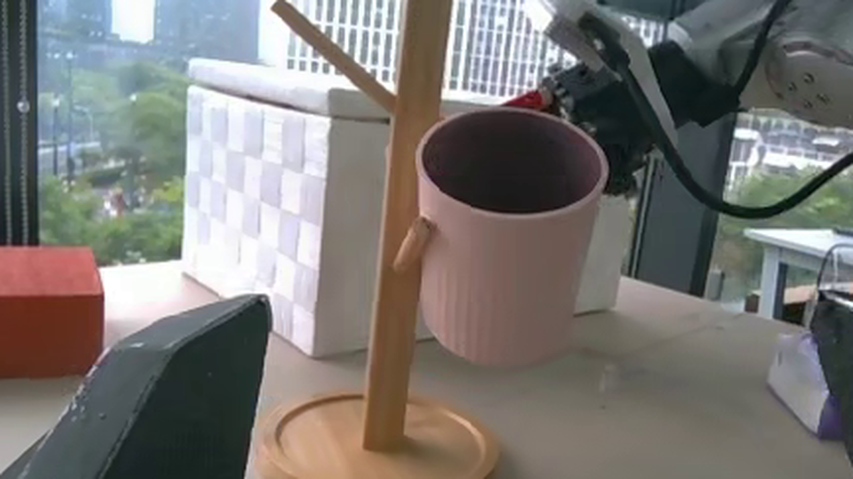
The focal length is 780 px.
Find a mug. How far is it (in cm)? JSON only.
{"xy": [517, 225], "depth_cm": 32.1}
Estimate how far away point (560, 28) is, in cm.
39.9
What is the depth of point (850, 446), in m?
0.088
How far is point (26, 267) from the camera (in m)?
0.508
